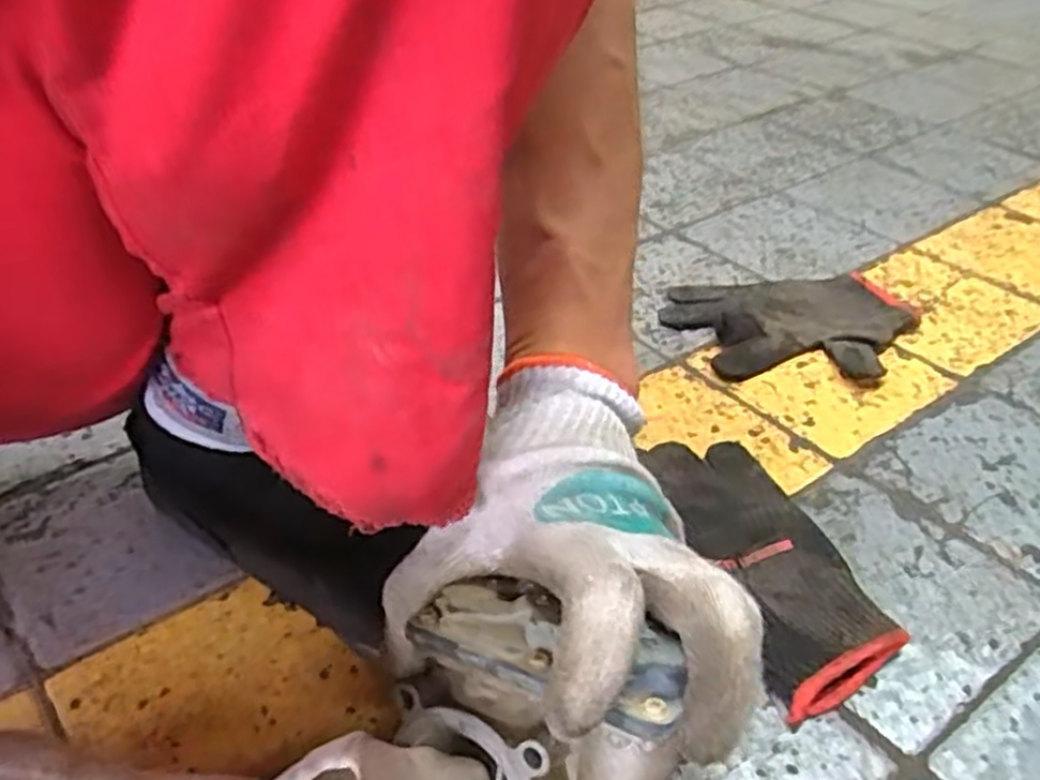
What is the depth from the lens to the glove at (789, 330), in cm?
65.0
